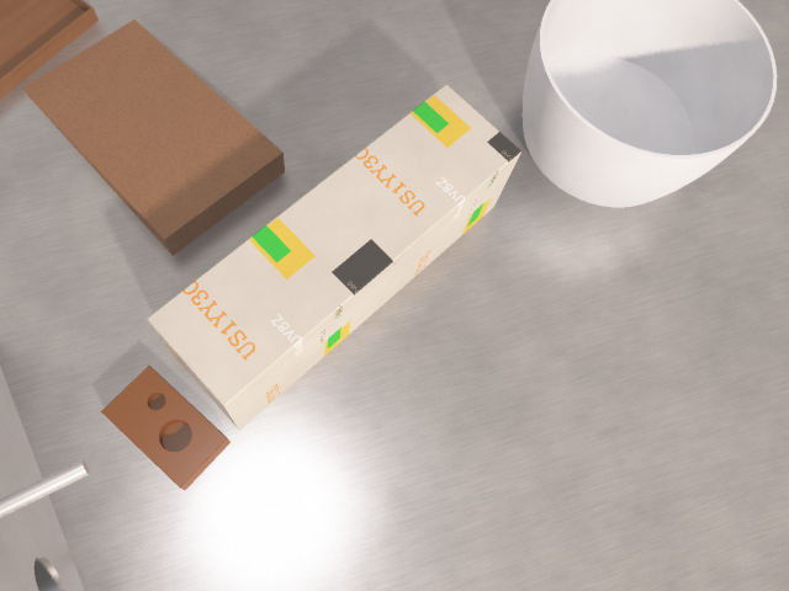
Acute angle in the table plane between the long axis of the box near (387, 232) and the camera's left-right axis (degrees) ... 44 deg
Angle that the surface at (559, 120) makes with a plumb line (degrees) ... 3 deg
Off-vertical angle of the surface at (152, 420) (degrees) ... 90 deg
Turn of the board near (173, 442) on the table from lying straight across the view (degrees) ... 40 deg
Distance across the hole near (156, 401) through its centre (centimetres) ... 1.0cm
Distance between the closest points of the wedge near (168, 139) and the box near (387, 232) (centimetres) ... 5.0cm
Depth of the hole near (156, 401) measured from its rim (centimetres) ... 0.6cm
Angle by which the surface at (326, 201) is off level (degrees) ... 0 deg
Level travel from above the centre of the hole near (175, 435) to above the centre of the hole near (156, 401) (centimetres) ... 2.3cm
